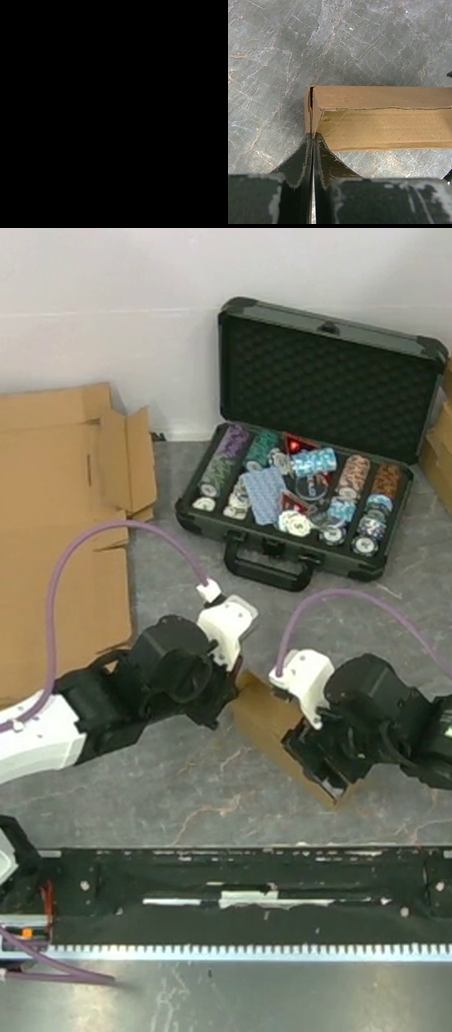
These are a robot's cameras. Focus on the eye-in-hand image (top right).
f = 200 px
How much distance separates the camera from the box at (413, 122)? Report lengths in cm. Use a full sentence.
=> The distance from the camera to the box at (413, 122) comes out to 15.7 cm.
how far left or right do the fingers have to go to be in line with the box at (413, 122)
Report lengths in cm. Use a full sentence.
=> The off-center distance of the box at (413, 122) from the gripper centerline is 7.9 cm to the right.
